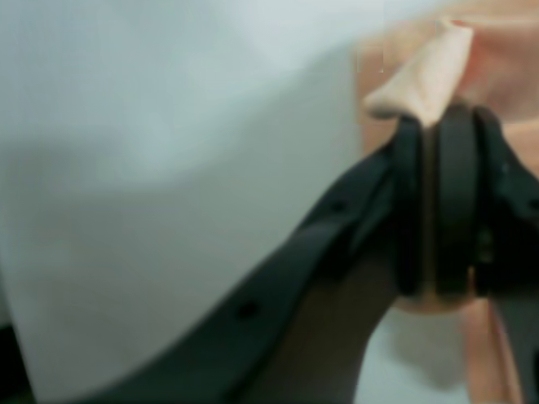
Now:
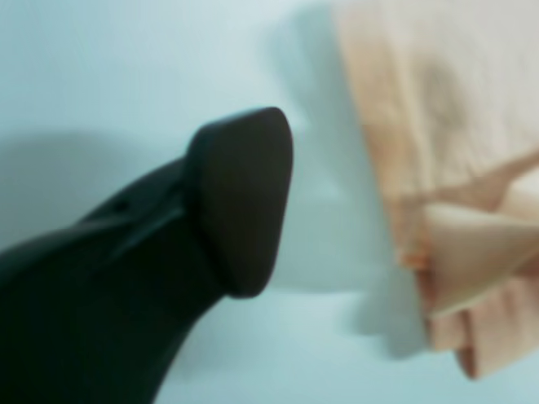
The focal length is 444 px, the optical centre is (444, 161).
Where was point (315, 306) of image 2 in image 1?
[424, 391]
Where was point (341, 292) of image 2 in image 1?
[445, 381]
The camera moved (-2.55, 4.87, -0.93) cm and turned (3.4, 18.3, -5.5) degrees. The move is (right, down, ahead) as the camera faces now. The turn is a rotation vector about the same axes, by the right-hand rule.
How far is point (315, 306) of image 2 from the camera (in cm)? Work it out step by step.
In image 1: (424, 391)
Lens distortion: small
Without the rotation = (424, 391) rotated by (-3.4, -18.3, 5.5) degrees = (244, 435)
Shift in y = 435 - 306 = 129 px
Pixels from centre = 435 - 161 = 274 px
Depth = (focal length · move down - pixels from centre · move ahead) / shift = (444 · 4.87 - 274 · (-0.93)) / 129 = (2162.28 - (-254.82)) / 129 = 2417.1 / 129 = 18.7 cm
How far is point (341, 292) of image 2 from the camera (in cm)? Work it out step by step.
In image 1: (445, 381)
Lens distortion: small
Without the rotation = (445, 381) rotated by (-3.4, -18.3, 5.5) degrees = (271, 422)
Shift in y = 422 - 292 = 130 px
Pixels from centre = 422 - 161 = 261 px
Depth = (focal length · move down - pixels from centre · move ahead) / shift = (444 · 4.87 - 261 · (-0.93)) / 130 = (2162.28 - (-242.73)) / 130 = 2405.01 / 130 = 18.5 cm
